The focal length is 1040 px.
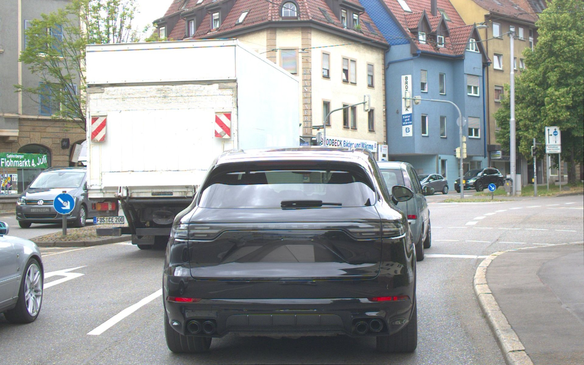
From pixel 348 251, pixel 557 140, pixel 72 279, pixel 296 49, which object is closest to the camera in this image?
pixel 348 251

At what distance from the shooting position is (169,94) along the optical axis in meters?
16.6

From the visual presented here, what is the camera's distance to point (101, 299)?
39.2 feet

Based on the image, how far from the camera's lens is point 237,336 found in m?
7.45

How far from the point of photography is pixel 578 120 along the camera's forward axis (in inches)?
2453

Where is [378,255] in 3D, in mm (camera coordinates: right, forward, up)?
(631, 7408, -540)

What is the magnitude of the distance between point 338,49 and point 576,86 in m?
16.3

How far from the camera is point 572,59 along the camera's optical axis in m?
62.5

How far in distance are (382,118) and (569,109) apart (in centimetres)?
1755

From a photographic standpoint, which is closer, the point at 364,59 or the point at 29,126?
the point at 29,126

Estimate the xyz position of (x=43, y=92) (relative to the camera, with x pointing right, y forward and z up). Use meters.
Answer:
(-12.30, 52.04, 4.27)

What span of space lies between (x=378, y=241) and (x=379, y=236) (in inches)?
1.3

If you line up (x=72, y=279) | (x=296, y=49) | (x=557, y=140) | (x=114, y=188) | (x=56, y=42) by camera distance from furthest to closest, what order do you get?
(x=296, y=49), (x=557, y=140), (x=56, y=42), (x=114, y=188), (x=72, y=279)

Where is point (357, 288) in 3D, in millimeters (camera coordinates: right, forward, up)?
(471, 7311, -766)

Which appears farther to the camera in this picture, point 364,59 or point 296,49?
point 364,59

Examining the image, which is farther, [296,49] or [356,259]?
[296,49]

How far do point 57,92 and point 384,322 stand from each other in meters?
46.3

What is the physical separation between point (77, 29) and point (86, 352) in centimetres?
4328

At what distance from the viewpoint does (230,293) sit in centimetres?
735

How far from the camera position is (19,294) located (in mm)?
9405

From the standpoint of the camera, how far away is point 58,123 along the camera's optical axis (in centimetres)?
5560

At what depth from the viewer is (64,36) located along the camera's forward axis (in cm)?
5609

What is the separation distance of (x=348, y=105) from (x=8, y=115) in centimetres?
2589
